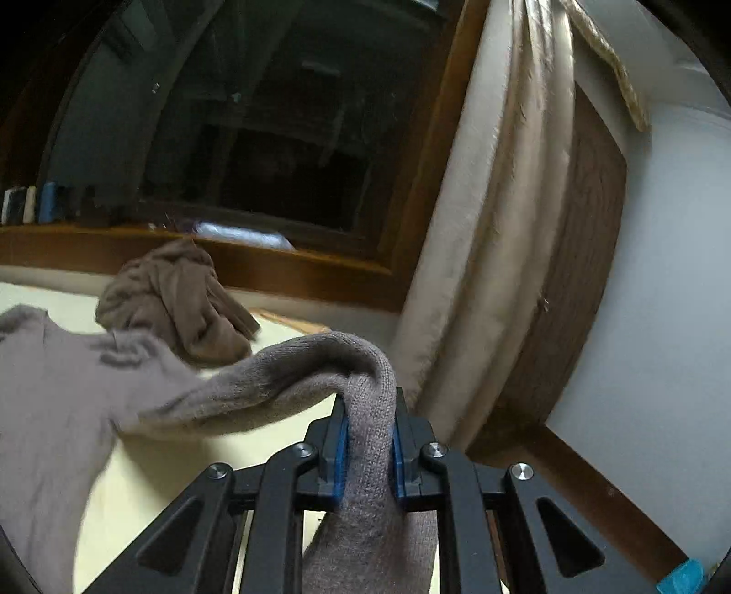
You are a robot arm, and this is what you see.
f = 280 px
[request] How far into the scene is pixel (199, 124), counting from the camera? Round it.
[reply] Its depth is about 0.52 m.
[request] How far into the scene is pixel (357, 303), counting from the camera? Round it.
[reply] Its depth is about 0.72 m.
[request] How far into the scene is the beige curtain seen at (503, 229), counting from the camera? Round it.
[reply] Its depth is about 0.64 m.
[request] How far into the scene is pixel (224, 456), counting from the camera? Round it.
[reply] Its depth is about 0.24 m.
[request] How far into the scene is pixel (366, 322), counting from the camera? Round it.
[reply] Its depth is about 0.75 m.
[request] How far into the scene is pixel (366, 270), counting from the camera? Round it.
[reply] Its depth is about 0.69 m.
